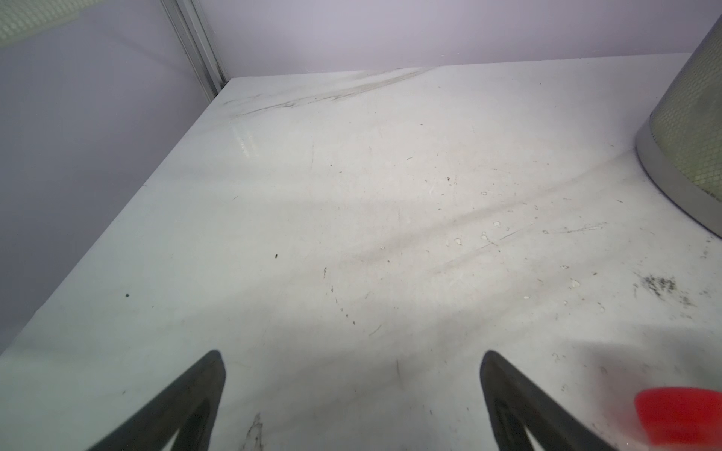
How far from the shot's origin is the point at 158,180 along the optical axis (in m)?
0.258

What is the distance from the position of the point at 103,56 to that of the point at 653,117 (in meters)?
0.500

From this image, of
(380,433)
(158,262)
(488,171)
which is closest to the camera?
(380,433)

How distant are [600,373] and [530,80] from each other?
1.012ft

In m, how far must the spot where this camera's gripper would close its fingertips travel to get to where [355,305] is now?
0.066

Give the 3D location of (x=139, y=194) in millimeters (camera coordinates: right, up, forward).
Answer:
(-210, 25, 247)

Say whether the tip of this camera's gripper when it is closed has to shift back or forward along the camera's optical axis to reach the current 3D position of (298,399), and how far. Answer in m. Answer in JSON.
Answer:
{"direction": "forward", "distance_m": 0.039}

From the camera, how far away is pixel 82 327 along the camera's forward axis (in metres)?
0.169

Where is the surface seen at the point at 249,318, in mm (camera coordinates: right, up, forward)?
(-67, -57, 162)

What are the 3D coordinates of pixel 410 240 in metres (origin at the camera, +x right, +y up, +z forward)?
(0.041, -0.013, 0.185)

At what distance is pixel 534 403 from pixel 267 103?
36.7 cm

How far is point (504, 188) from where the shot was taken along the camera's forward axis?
0.680 ft

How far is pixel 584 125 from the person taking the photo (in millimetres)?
247

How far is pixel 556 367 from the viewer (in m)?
0.130

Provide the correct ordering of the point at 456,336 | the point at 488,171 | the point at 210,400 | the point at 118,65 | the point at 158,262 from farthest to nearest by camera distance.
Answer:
the point at 118,65 → the point at 488,171 → the point at 158,262 → the point at 456,336 → the point at 210,400

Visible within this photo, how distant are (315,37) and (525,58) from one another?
302 millimetres

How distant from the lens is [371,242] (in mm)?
187

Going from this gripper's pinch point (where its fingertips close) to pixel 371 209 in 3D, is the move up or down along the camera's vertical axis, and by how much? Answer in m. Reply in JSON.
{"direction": "up", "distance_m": 0.061}

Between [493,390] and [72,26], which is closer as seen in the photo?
[493,390]

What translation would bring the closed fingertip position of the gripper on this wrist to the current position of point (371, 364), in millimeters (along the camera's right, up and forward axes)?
(10, -23, 45)

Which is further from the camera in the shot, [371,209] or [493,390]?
[371,209]

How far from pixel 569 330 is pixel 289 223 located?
0.192 m

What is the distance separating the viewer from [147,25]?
11.75 inches

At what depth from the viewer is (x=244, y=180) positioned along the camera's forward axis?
24.4cm

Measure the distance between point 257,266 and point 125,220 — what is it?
146 mm

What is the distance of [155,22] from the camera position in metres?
0.310

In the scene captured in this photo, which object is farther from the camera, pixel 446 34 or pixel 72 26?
pixel 446 34
